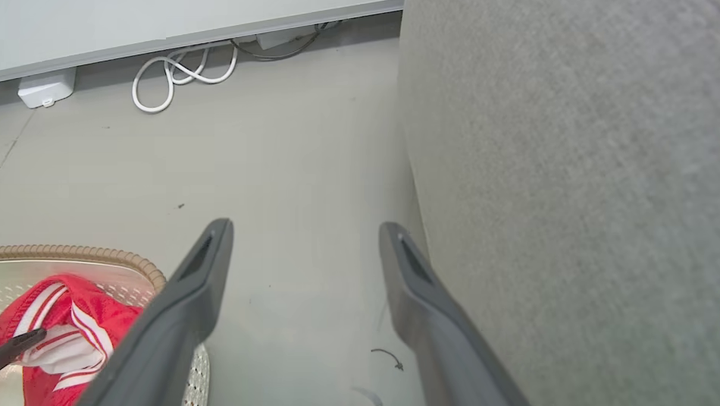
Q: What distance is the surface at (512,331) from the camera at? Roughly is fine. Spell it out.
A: fifteen centimetres
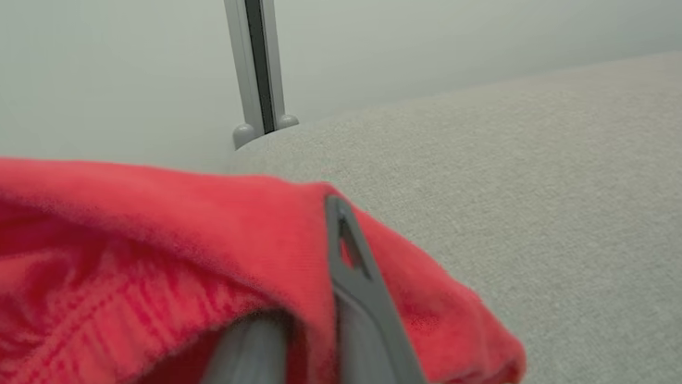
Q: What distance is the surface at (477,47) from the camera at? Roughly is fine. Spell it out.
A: eighty-seven centimetres
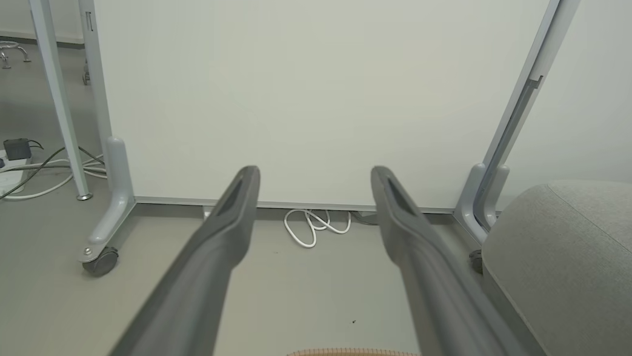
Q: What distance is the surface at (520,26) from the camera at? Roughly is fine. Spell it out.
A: sixty-three centimetres
